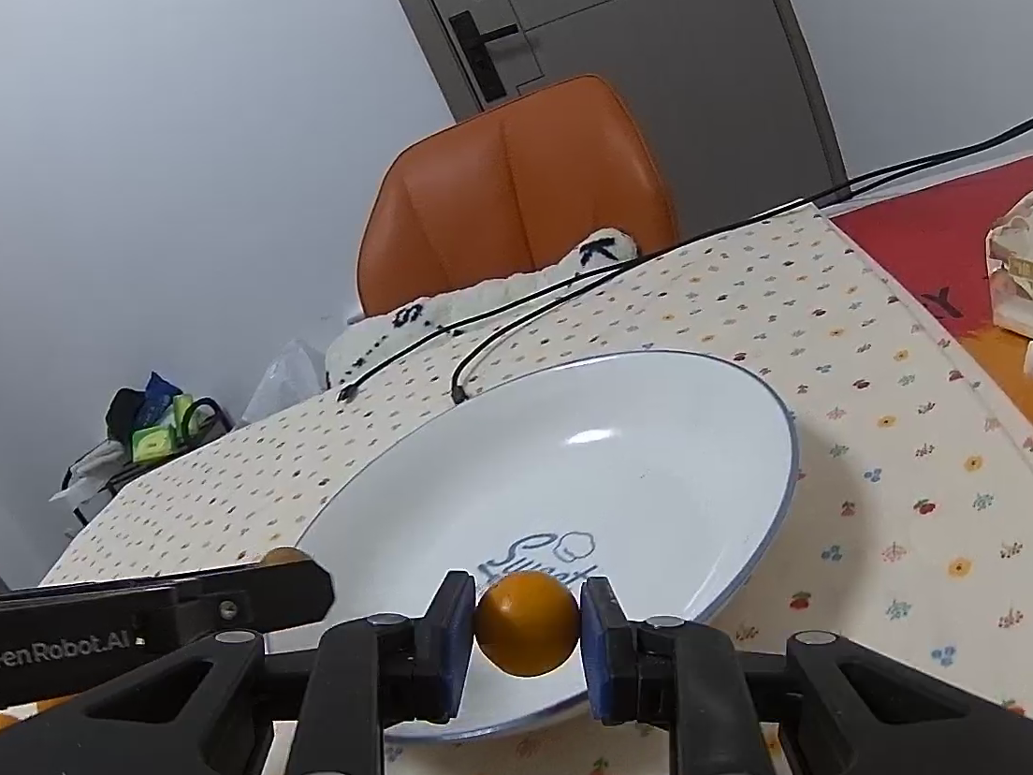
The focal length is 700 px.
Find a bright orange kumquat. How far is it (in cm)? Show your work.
Position in the image: (527, 622)
Edge pixels: (526, 571), (526, 678)
Size in pixels = 678 − 571 = 107 px
True size ≈ 2.0 cm
Depth = focal length × true size ÷ size in pixels = 700 × 2.0 ÷ 107 = 13.1 cm
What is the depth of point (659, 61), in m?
1.50
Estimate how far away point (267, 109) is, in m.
1.57
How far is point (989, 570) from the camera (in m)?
0.17
